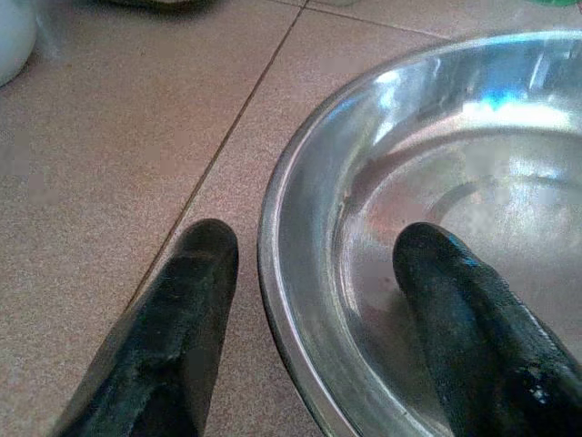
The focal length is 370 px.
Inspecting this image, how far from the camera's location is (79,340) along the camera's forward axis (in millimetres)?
108

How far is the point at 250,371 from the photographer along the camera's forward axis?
0.101 meters

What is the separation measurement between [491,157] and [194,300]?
0.429ft

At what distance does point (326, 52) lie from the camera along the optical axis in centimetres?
20.4

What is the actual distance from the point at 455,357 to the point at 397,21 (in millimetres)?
220

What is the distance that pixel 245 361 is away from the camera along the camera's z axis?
0.102m

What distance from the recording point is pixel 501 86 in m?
0.143

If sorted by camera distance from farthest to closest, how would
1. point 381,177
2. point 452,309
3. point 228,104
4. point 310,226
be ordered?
point 228,104
point 381,177
point 310,226
point 452,309

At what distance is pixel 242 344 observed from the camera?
105 millimetres

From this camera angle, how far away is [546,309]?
10.9 cm

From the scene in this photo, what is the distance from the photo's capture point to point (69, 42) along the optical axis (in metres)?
0.189

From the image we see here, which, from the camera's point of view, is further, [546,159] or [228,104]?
[228,104]

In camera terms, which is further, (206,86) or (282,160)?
(206,86)

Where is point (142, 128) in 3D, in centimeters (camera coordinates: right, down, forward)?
(-6.7, -4.0, 16.0)

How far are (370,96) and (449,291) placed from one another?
87 millimetres

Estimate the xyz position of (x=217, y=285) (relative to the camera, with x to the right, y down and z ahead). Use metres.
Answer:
(-0.016, 0.014, 0.077)

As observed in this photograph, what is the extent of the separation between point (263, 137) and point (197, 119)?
32 mm

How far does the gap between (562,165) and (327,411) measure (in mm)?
135

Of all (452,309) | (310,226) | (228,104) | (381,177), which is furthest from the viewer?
(228,104)

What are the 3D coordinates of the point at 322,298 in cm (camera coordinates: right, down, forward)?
(0.8, 2.3, 10.4)

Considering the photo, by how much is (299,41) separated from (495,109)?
115mm

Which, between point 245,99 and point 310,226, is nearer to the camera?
point 310,226

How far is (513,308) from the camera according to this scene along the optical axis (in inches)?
2.47
